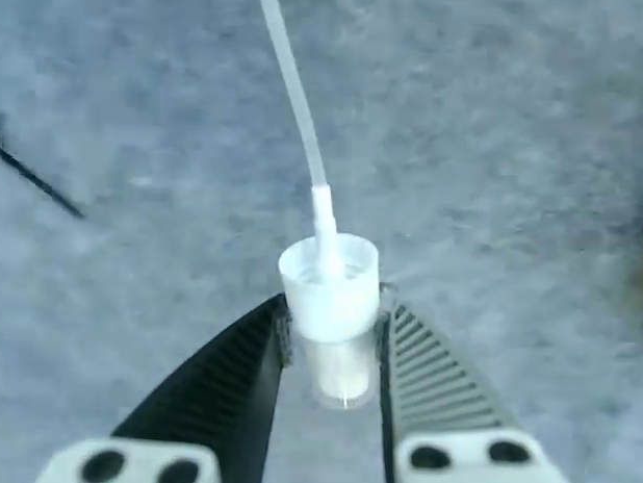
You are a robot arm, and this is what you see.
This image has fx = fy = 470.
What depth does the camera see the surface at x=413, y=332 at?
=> 11.0 cm.
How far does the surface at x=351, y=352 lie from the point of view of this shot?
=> 11.8 cm.
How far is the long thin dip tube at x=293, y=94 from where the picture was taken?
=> 13.7 cm.
